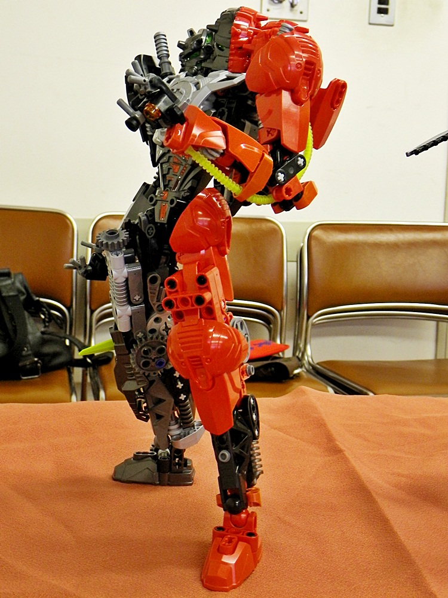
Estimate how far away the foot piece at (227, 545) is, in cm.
35.5
